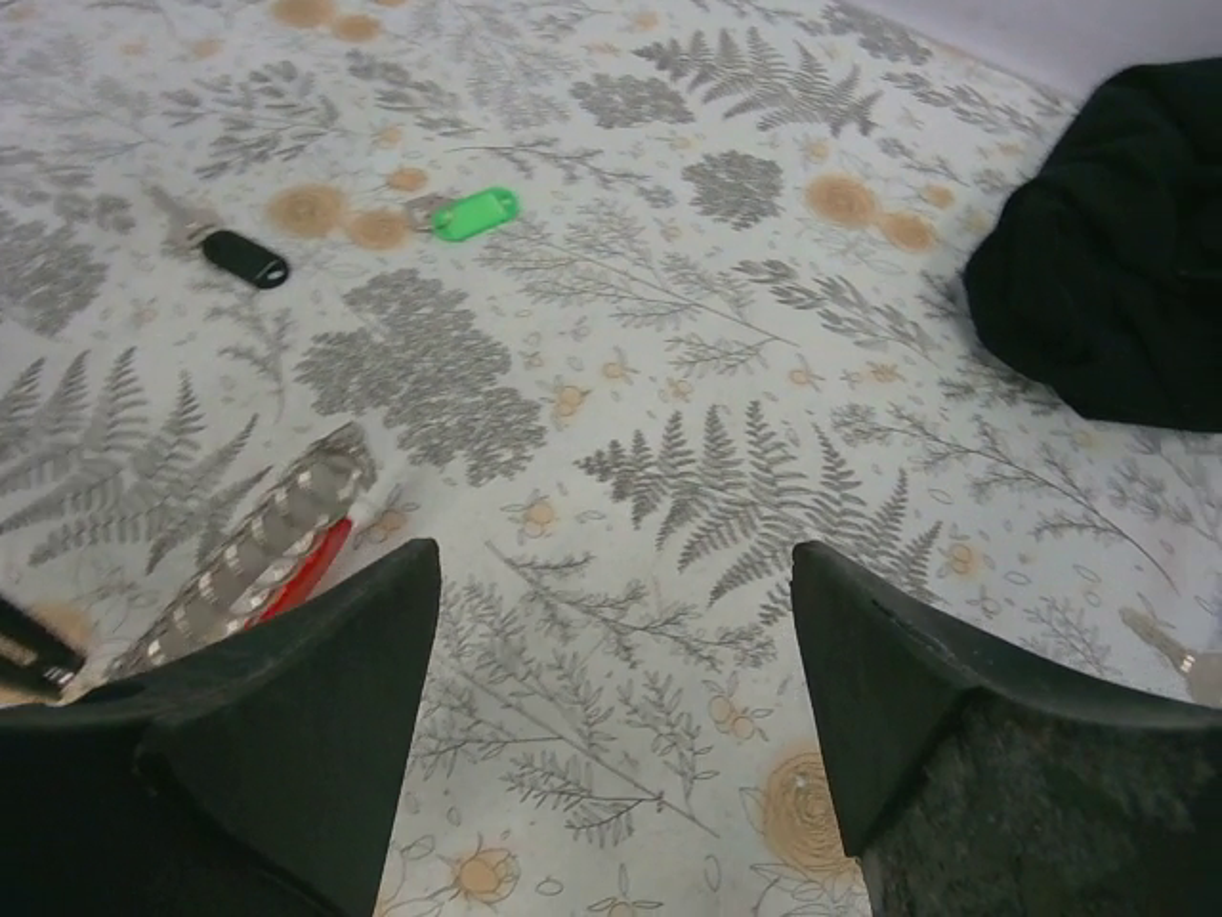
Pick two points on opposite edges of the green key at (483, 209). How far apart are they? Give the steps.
Actual span ≈ 4.9 cm
Endpoints: (431, 231), (516, 197)
Span in the image = sqrt((516 - 431)^2 + (231 - 197)^2) = 92 px
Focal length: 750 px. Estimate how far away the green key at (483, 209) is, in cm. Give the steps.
Distance = focal length * actual span / span in the image = 750 * 4.9 / 92 = 39.9 cm
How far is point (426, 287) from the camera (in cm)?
36.4
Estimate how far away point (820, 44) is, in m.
0.483
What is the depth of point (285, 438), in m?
0.319
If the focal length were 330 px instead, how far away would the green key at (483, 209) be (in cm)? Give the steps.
Distance = focal length * actual span / span in the image = 330 * 4.9 / 92 = 17.6 cm
